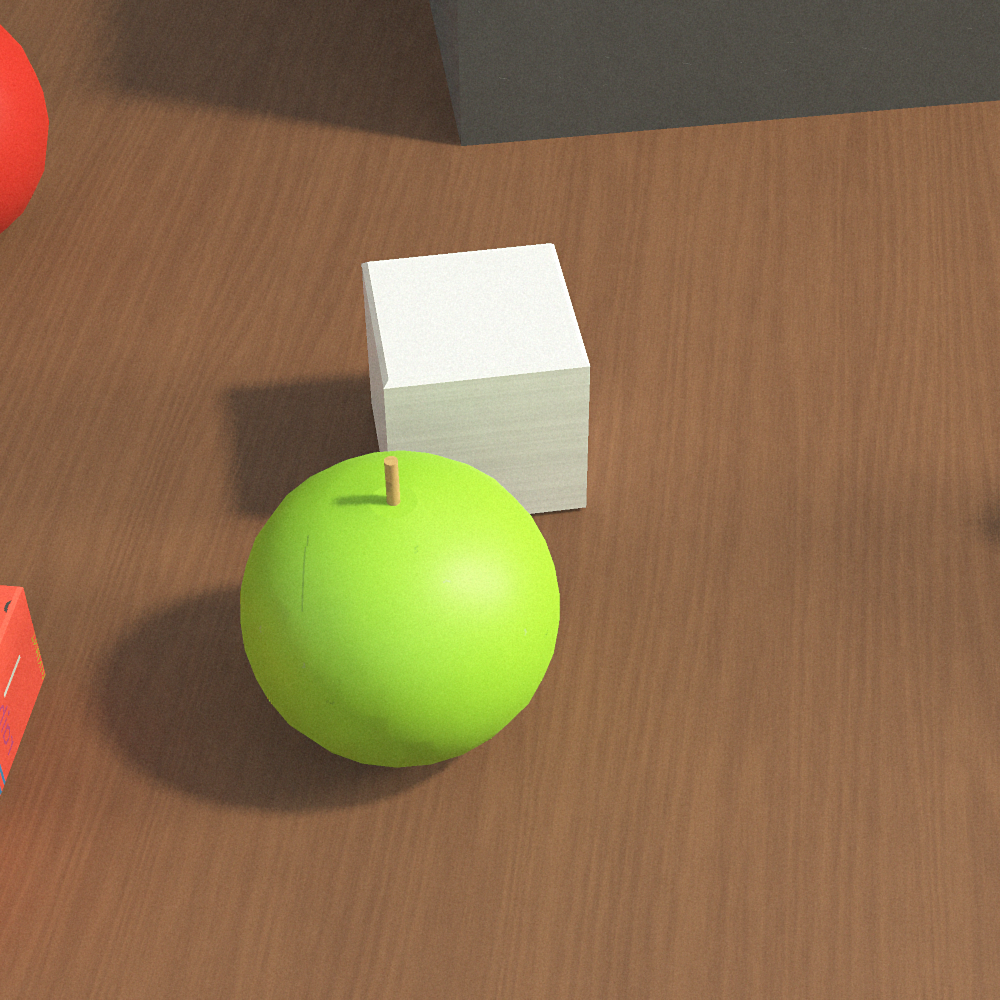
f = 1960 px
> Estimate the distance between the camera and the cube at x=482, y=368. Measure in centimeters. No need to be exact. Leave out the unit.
41
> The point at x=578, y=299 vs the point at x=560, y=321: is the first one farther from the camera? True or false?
true
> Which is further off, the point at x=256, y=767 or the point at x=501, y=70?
point at x=501, y=70
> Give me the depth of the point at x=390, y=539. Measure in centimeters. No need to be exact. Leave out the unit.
35
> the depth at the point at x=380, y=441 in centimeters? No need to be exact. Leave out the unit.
44
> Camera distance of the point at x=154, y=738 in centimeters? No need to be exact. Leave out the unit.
39
